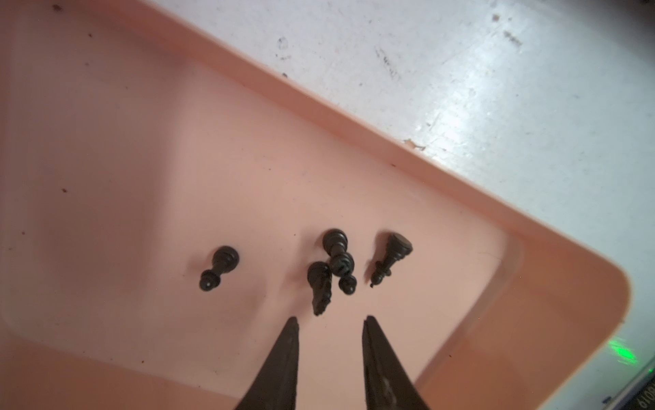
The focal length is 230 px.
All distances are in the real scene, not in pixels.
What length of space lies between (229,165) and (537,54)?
5.66 inches

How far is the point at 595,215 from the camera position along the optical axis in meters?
0.13

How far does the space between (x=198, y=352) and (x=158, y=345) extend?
0.073ft

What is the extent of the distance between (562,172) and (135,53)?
0.661 feet

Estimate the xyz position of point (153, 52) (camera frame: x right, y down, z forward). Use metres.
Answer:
(-0.069, -0.054, 0.090)

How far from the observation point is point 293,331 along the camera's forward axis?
0.281 feet

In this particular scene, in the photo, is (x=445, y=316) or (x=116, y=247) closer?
(x=116, y=247)

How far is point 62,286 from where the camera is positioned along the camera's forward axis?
0.391 feet

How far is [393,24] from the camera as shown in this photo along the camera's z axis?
0.307ft

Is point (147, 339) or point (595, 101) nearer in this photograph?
point (595, 101)

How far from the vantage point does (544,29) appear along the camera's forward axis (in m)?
0.10

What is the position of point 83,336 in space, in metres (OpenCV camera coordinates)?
(-0.140, 0.071, 0.130)

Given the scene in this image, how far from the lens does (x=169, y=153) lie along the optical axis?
0.10 meters

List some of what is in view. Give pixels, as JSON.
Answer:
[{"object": "pink tray", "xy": [354, 117]}]

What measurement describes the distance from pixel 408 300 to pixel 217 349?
0.12 metres

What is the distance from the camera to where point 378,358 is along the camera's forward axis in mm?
70

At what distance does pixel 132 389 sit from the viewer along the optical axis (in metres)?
0.13

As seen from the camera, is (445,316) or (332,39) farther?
(445,316)
